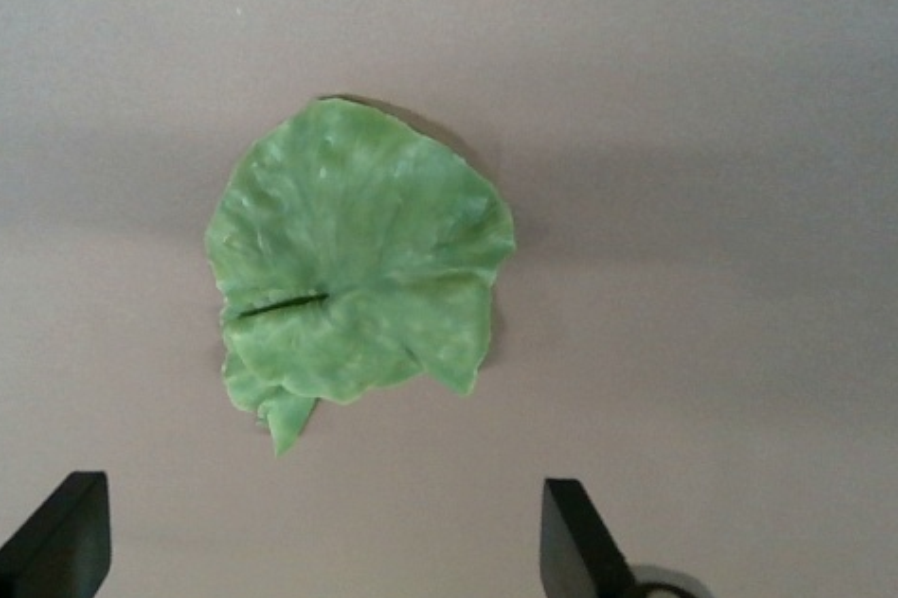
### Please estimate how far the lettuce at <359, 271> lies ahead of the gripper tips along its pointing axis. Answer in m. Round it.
about 0.08 metres

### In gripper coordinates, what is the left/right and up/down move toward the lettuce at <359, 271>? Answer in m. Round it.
right: 0.01 metres; up: 0.04 metres

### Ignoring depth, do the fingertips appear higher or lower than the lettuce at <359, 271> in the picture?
lower

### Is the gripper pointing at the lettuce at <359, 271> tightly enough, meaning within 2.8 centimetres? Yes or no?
no

